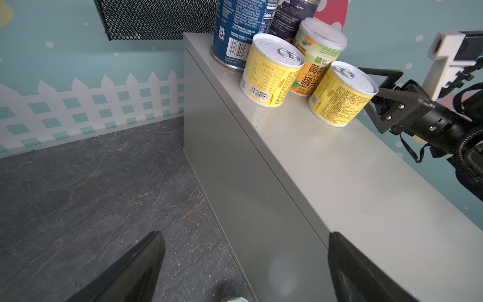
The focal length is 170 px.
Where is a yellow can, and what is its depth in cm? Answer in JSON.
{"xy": [275, 61], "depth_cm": 20.1}
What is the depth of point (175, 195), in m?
0.479
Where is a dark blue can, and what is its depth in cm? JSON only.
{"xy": [244, 18], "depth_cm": 22.4}
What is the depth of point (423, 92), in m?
0.268
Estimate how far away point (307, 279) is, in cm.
21.0
